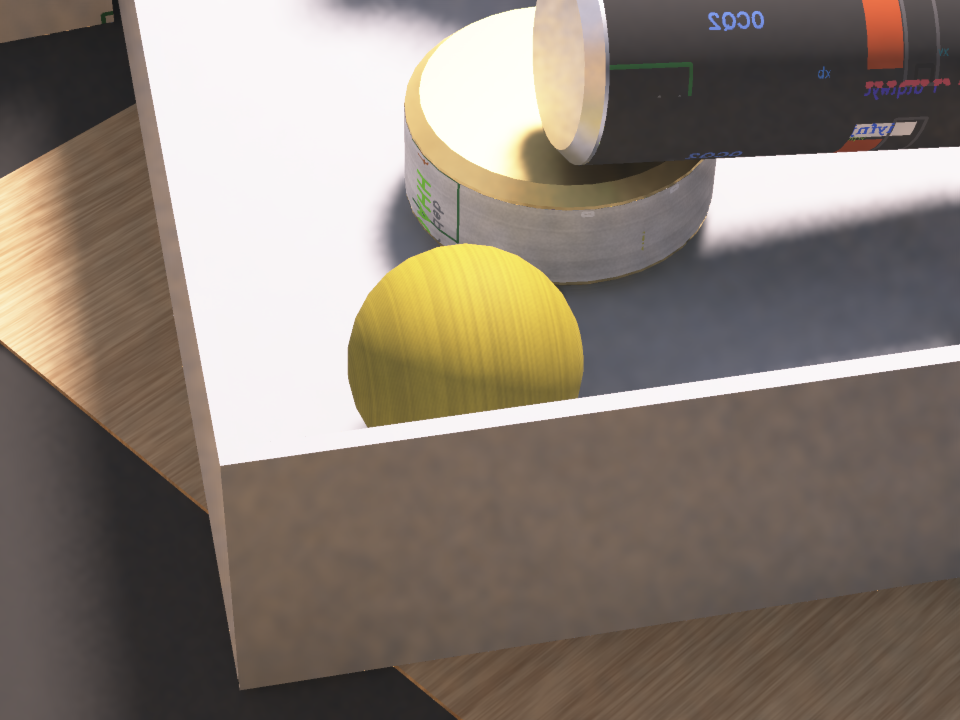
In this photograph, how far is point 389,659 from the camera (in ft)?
1.810

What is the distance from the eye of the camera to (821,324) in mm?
633

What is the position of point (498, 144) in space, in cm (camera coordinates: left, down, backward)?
(-0.5, -5.6, -62.8)

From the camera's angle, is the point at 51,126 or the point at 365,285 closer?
the point at 365,285

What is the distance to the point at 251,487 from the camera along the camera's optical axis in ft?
1.647

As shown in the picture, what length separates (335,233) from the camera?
65.5cm

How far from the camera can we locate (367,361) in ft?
1.848

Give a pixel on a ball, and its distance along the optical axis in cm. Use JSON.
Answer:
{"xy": [462, 338], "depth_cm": 55.3}

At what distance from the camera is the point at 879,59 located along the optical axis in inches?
23.53

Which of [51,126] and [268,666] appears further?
[51,126]

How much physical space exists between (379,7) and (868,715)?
28.7 centimetres

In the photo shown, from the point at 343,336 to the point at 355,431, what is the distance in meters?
0.126

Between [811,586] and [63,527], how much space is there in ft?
0.591

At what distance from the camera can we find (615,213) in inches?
24.45

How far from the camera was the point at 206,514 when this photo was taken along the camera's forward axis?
0.588m

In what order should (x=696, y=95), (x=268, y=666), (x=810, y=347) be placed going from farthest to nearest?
(x=810, y=347) → (x=696, y=95) → (x=268, y=666)

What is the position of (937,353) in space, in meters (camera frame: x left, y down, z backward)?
(-0.099, -0.001, -0.522)

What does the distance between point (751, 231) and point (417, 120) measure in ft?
0.319
